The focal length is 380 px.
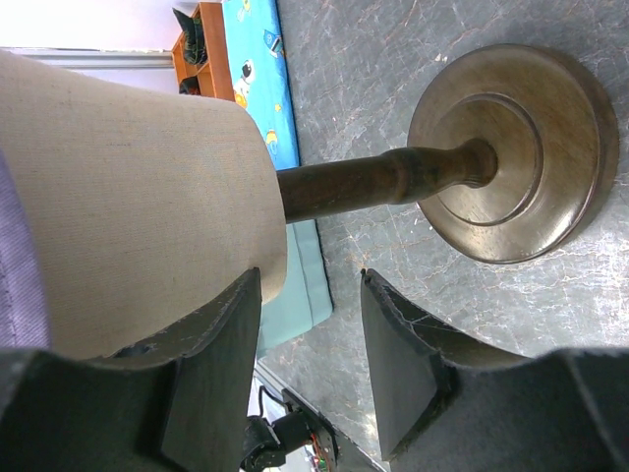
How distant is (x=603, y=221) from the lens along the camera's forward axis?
23.5 cm

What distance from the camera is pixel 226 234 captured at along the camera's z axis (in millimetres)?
140

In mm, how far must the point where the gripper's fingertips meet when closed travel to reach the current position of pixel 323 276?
391

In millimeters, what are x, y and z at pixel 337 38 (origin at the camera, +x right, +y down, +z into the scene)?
(25, -217, 417)

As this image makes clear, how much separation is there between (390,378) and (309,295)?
43.0 centimetres

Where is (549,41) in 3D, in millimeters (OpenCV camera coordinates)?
(148, -123, 239)

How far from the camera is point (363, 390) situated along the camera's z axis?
533mm

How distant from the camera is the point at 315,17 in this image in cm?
44.1

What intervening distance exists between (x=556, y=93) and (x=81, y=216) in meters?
0.249

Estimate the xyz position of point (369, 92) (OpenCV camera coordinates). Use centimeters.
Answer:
(5.6, -14.8, 39.2)

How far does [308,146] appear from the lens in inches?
20.40

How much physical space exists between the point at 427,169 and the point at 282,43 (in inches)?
14.52

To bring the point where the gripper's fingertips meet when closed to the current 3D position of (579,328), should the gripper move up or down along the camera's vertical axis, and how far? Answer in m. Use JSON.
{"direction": "down", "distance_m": 0.046}

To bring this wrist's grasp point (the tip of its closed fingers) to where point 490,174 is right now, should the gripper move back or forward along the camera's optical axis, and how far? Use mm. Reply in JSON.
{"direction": "forward", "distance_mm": 113}

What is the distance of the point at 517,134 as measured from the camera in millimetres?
247

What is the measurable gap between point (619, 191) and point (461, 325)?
0.175 m

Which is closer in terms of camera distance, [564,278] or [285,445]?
[564,278]

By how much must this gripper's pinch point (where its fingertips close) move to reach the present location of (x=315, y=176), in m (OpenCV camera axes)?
(0.003, -0.049, 0.057)

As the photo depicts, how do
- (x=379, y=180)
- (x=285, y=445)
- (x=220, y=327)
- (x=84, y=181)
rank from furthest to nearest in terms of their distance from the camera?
1. (x=285, y=445)
2. (x=379, y=180)
3. (x=84, y=181)
4. (x=220, y=327)

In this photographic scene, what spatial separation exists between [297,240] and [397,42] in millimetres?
269

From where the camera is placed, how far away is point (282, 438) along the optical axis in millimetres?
682

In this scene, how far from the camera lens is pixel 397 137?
37.2 centimetres

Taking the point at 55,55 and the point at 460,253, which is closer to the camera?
the point at 460,253

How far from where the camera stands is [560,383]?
34 millimetres

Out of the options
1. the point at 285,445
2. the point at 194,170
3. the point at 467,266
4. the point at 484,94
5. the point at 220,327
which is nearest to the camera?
the point at 220,327

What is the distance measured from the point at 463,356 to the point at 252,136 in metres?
0.117

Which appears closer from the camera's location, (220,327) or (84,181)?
(220,327)
